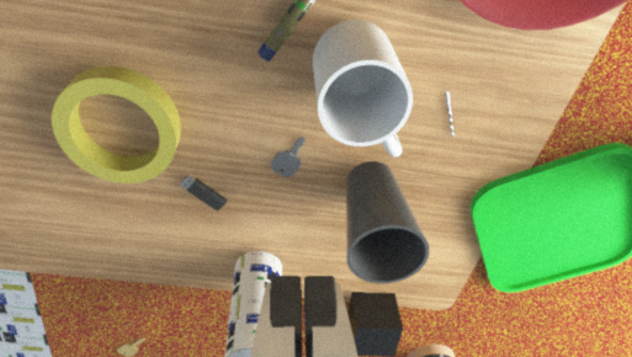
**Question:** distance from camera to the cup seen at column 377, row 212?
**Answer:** 0.386 m.

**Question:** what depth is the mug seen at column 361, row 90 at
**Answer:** 0.412 m or so.

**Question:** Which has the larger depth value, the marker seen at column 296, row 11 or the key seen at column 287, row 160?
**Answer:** The key is farther.

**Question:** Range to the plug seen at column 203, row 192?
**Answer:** That's 0.461 m.

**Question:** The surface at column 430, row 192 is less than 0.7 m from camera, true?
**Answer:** Yes.

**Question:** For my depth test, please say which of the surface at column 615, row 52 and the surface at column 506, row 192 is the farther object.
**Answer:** The surface at column 506, row 192 is deeper.

